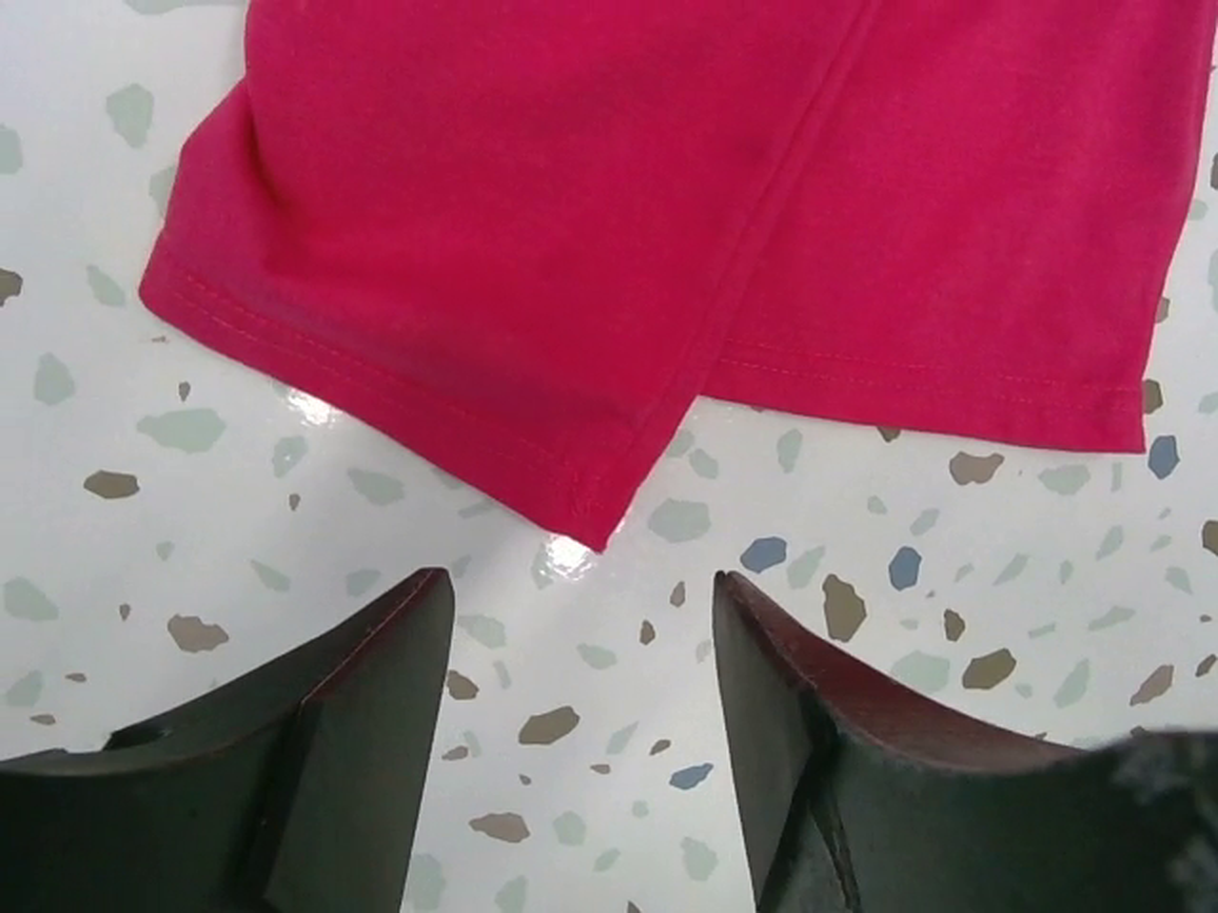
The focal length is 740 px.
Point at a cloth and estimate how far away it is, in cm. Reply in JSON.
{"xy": [505, 227], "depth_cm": 20.1}
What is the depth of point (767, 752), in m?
0.098
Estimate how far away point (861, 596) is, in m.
0.253
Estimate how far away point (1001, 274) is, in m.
0.227
